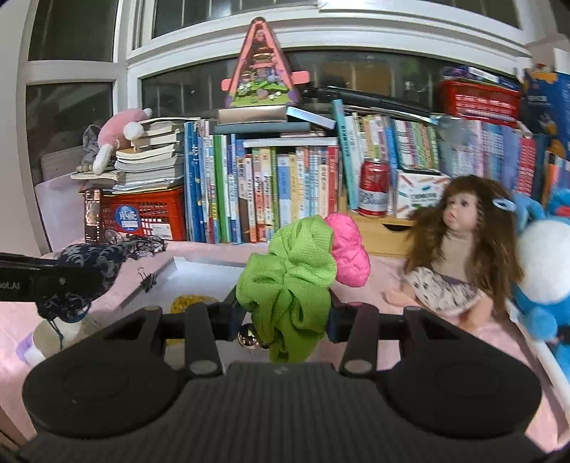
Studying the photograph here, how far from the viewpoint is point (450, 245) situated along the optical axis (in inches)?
14.57

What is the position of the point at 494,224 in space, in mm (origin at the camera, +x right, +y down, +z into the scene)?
(318, -3, 303)

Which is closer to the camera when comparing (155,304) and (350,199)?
(155,304)

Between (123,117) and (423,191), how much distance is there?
2.474 feet

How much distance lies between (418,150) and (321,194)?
24.4 cm

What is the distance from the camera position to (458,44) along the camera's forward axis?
472 mm

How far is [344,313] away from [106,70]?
1.005 m

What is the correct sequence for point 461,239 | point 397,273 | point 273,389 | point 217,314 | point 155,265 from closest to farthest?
1. point 273,389
2. point 217,314
3. point 461,239
4. point 397,273
5. point 155,265

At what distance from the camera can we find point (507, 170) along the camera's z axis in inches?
17.32

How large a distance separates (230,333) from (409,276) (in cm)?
39.6

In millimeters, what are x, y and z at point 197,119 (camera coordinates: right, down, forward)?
(-202, -257, 578)

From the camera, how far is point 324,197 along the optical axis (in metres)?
0.577

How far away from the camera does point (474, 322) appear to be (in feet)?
0.932

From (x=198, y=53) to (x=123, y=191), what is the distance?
1.559 feet

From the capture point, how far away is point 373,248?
54.7 centimetres

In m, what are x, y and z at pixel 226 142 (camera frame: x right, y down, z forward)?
(-0.124, -0.189, 0.565)

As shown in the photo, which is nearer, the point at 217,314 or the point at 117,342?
the point at 117,342

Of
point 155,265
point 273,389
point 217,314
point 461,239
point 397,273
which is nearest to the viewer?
point 273,389

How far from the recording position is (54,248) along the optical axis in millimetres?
559

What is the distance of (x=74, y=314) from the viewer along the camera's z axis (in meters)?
0.140

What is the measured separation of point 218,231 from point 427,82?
0.746 m

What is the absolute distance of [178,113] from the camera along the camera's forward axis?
860 millimetres

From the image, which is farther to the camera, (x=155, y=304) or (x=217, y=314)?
(x=155, y=304)
